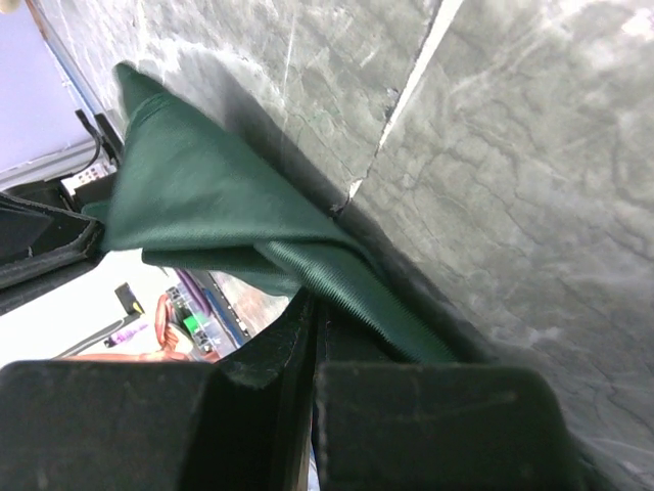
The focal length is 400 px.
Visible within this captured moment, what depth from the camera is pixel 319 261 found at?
0.349ft

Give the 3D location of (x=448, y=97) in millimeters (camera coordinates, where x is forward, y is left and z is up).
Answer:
(71, -20, 26)

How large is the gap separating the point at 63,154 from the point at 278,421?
2.813 feet

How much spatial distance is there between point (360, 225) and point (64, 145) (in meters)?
0.81

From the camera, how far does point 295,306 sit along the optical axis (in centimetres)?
11.6

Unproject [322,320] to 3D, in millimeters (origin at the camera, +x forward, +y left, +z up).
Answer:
(105, 3, -20)

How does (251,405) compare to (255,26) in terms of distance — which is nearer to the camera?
(251,405)

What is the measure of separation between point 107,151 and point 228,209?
446 millimetres

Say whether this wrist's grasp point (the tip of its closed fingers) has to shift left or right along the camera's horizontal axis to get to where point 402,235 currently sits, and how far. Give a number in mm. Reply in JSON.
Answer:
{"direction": "right", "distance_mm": 23}

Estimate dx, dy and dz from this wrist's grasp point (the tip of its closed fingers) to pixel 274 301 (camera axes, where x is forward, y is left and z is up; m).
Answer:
(0.091, 0.031, -0.016)

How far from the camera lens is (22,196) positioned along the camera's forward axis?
1.285ft

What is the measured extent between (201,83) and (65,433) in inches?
6.32

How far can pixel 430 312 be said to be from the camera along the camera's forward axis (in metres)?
0.11

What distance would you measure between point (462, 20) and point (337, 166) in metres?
0.06

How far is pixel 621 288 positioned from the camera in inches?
2.46

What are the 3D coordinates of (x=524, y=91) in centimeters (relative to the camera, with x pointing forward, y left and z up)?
(6.0, -2.8, 2.3)

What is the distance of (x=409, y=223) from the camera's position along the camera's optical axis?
0.10 meters

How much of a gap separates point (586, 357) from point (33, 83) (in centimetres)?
77.5

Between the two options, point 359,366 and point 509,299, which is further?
point 509,299

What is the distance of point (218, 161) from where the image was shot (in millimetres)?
118

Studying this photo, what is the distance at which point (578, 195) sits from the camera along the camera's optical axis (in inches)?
2.39

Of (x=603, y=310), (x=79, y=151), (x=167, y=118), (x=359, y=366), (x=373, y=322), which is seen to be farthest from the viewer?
(x=79, y=151)

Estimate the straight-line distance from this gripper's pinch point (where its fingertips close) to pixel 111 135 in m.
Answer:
0.43

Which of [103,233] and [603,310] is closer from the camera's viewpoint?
[603,310]

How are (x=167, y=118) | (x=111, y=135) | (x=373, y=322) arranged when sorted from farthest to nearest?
(x=111, y=135)
(x=167, y=118)
(x=373, y=322)

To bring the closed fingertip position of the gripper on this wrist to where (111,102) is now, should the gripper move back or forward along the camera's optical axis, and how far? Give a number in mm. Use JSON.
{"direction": "forward", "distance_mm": 239}

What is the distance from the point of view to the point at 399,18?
7.1 cm
